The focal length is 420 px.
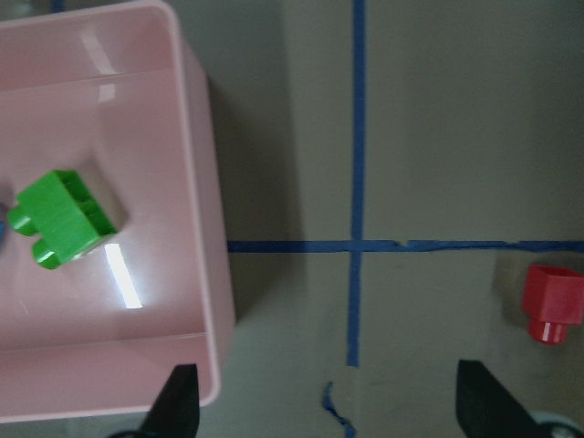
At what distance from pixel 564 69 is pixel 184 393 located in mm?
356

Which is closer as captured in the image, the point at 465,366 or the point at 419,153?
the point at 465,366

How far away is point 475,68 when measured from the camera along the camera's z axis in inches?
12.99

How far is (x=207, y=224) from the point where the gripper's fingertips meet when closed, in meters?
0.144

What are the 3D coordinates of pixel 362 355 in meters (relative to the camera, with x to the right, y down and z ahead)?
(0.058, 0.115, 0.359)

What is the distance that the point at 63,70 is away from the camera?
319 mm

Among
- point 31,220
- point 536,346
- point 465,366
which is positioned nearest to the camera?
point 465,366

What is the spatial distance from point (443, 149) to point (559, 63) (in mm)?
109

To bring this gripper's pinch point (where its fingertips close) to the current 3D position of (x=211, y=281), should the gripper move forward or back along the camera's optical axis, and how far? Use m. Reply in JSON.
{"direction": "forward", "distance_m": 0.107}

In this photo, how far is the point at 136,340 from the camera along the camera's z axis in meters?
0.362

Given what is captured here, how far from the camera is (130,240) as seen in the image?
0.355 meters

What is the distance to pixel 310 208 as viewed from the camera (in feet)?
1.139

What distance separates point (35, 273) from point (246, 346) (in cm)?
19.2

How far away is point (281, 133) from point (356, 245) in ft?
0.358

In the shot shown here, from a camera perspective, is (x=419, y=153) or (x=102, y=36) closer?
(x=102, y=36)

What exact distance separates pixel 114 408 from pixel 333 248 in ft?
0.632

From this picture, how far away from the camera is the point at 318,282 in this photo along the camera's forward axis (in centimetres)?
35.4

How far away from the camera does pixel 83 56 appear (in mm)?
296

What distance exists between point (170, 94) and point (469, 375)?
297 millimetres

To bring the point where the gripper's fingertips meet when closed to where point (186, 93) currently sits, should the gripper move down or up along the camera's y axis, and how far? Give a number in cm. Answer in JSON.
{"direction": "up", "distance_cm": 13.1}

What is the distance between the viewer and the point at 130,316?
0.362m

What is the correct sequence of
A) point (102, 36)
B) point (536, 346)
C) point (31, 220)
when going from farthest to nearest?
point (536, 346)
point (31, 220)
point (102, 36)

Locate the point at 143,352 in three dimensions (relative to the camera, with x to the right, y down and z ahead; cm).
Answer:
(-12.0, 10.7, 33.9)

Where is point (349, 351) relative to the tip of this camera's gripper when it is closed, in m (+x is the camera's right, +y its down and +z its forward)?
(0.035, 0.055, 0.199)

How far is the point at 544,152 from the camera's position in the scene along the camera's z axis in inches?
13.17

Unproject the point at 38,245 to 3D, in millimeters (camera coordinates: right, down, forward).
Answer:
(-198, 21, 329)
